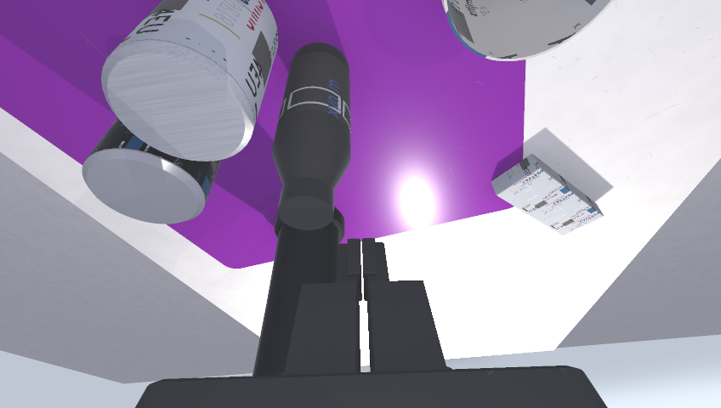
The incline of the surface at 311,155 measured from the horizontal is 69°.
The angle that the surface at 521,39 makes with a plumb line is 4°.
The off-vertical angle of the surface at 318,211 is 90°.
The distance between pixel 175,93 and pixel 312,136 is 71 mm.
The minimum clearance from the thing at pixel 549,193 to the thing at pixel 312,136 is 205 mm.
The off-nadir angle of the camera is 50°.
